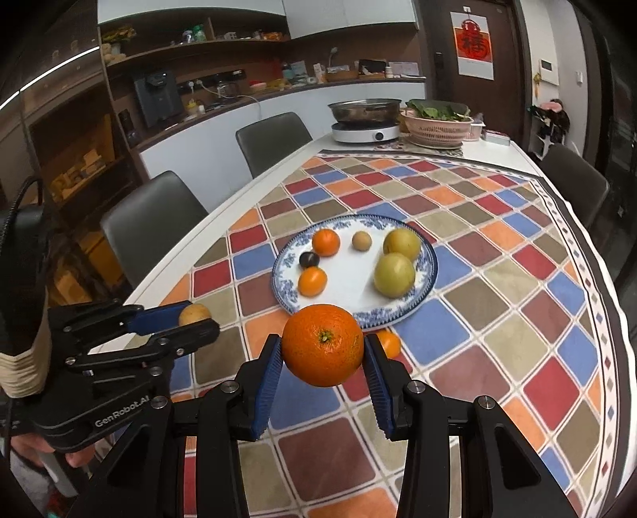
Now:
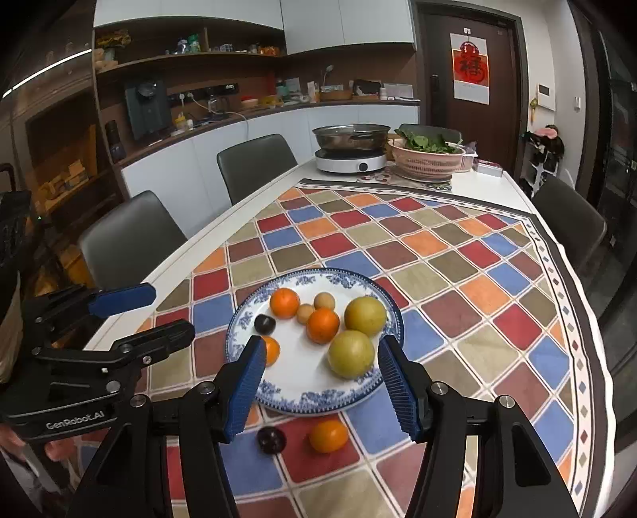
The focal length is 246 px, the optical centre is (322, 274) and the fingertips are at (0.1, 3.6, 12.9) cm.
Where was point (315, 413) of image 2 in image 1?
[368, 328]
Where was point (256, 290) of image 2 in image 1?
[295, 236]
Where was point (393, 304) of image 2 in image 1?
[424, 239]
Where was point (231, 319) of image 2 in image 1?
[274, 262]
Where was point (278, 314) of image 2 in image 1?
[321, 251]
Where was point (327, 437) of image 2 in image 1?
[381, 348]
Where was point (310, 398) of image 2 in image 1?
[361, 317]
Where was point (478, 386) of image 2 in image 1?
[506, 306]
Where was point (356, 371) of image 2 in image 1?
[400, 289]
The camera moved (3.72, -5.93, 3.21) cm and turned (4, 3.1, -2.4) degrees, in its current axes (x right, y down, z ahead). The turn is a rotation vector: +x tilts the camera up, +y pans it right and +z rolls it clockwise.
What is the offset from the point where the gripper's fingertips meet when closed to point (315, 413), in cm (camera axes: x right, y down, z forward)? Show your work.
In image 1: (368, 328)
Lens distortion: too large to triangulate
Depth ≈ 20.7 cm
Right of the camera ≈ -0.6 cm
Down from the camera ≈ 13.2 cm
From the fingertips = (right, down, depth) - fingertips = (-0.6, 13.2, 20.7) - (0.1, 3.6, 12.9) = (-0.7, 9.6, 7.8) cm
Is that point where the fingertips would close? no
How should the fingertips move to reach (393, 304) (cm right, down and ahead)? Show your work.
In image 1: (424, 239)
Lens distortion: too large to triangulate
Depth ≈ 30.2 cm
Right of the camera ≈ 9.1 cm
Down from the camera ≈ 3.8 cm
From the fingertips = (right, down, depth) - fingertips = (9.1, 3.8, 30.2) - (0.1, 3.6, 12.9) = (9.0, 0.2, 17.3) cm
Is that point where the fingertips would close? no
